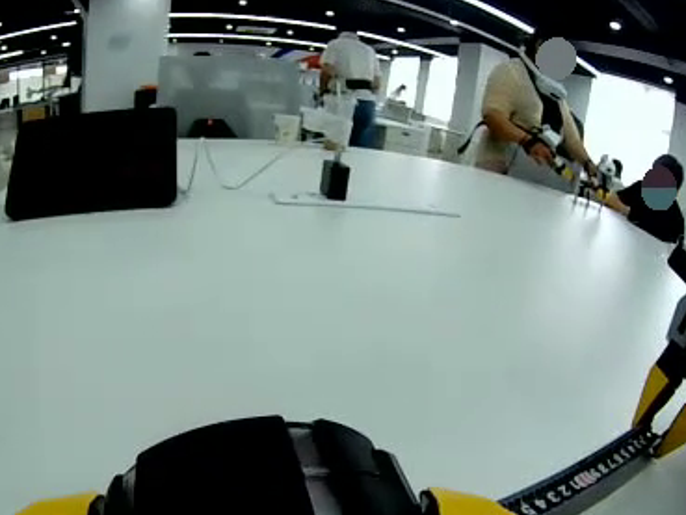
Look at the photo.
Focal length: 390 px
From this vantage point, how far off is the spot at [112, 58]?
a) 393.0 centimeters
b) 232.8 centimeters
a) 393.0 centimeters
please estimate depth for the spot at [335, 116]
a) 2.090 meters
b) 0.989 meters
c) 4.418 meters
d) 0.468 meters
b) 0.989 meters
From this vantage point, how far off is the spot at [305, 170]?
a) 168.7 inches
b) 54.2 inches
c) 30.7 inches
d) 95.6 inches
c) 30.7 inches
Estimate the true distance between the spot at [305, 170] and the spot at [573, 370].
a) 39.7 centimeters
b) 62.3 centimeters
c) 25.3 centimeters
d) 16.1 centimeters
b) 62.3 centimeters
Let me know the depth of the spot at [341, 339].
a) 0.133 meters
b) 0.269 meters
b) 0.269 meters
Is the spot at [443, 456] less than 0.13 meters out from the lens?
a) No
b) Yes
a) No
